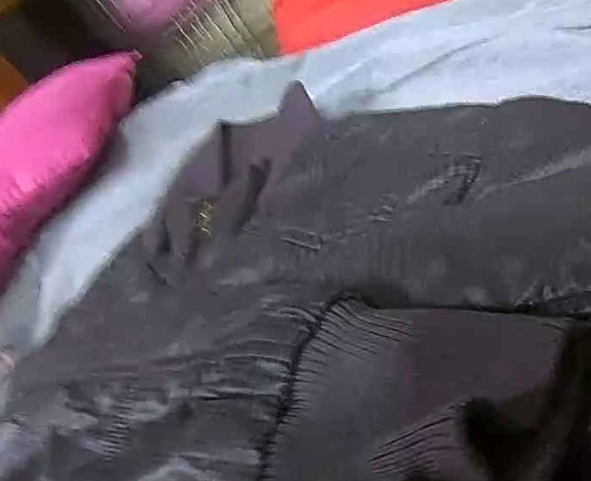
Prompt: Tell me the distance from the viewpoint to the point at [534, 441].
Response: Around 96 mm.

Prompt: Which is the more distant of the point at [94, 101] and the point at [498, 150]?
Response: The point at [94, 101] sits farther back.

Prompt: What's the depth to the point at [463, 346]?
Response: Roughly 124 mm.

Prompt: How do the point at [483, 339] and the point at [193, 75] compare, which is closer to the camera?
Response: Pretty sure it's the point at [483, 339].

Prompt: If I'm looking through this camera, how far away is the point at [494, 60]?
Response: The camera is 324 mm from the point at [494, 60].

